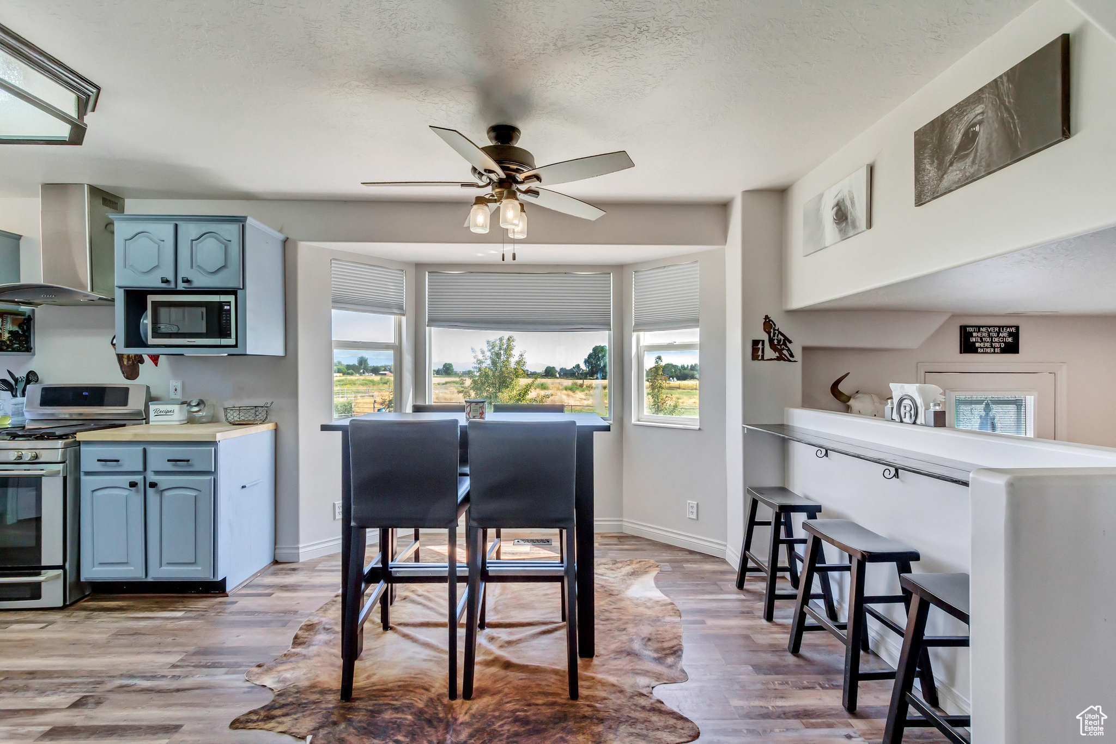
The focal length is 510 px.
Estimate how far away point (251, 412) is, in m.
3.559
